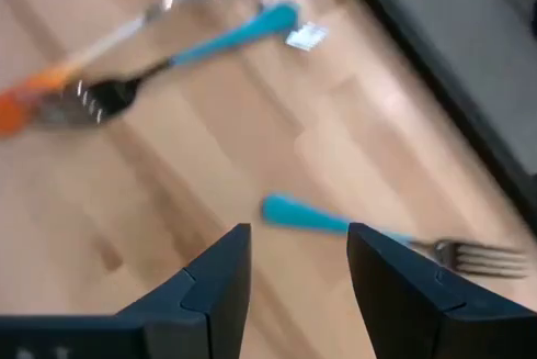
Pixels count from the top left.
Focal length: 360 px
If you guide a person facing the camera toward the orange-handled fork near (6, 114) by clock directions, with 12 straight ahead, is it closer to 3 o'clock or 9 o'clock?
3 o'clock

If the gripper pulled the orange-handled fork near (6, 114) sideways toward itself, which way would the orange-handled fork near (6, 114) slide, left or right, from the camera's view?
Right

